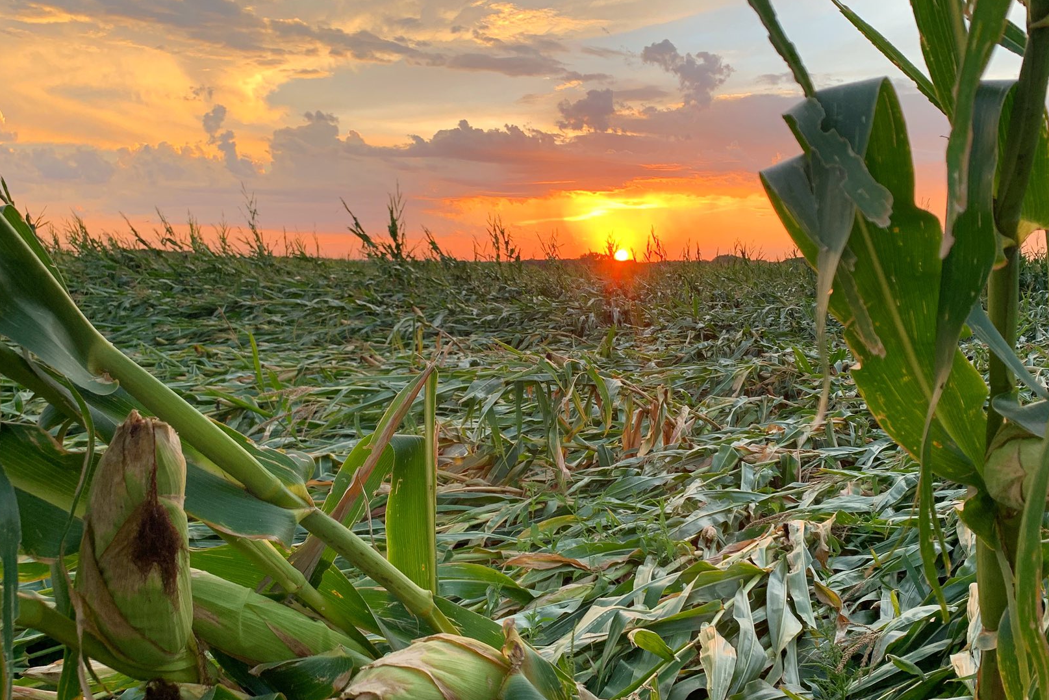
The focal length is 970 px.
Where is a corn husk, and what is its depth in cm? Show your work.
Location: (139, 550)
Opposite edges: (134, 411), (145, 669)
Span in the image = √((145 − 134)² + (669 − 411)²) = 258 px
Real span ≈ 19.0 cm
Distance = focal length × real span / span in the image = 970 × 19.0 / 258 = 71.4 cm
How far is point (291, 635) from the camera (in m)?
0.86
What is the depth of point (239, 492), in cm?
85.7
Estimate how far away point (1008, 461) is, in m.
0.83
